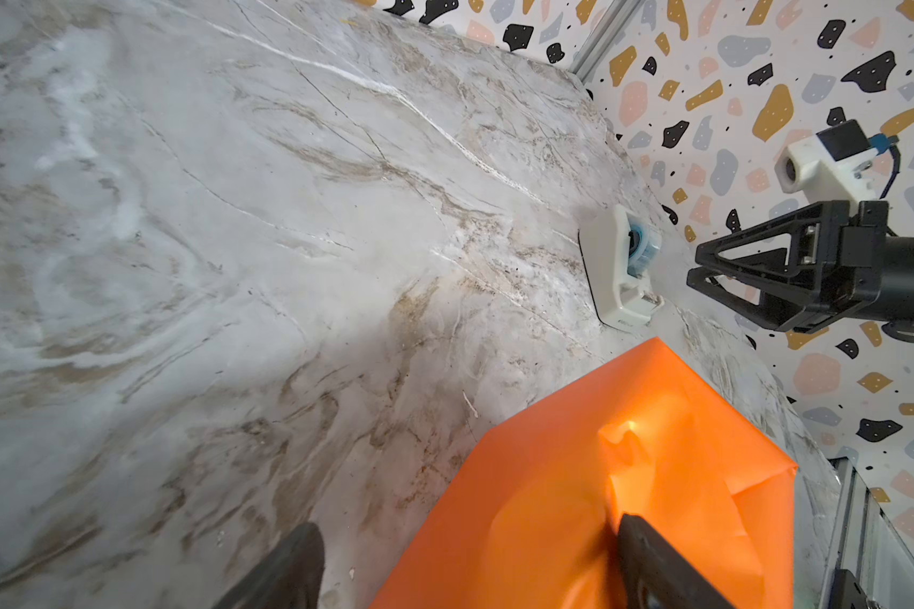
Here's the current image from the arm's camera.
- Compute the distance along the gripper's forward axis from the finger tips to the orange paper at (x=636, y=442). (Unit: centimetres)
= 2.3
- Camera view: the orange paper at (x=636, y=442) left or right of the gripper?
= right
